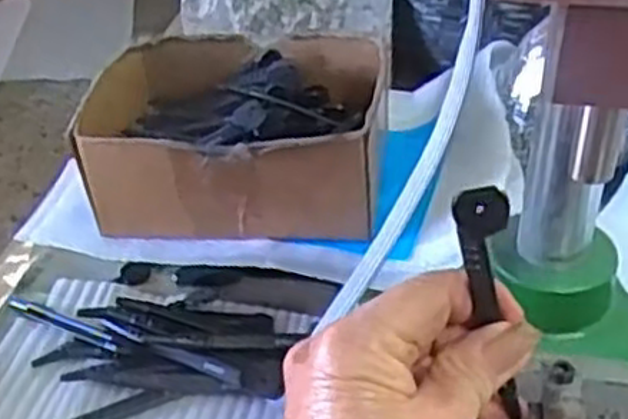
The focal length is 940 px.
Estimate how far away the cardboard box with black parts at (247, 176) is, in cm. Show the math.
Endpoints: (69, 126), (385, 128)
Real span ~ 18.5 cm
Span in the image = sqrt((385 - 69)**2 + (128 - 126)**2) = 316 px
Distance = focal length * real span / span in the image = 940 * 18.5 / 316 = 55.0 cm
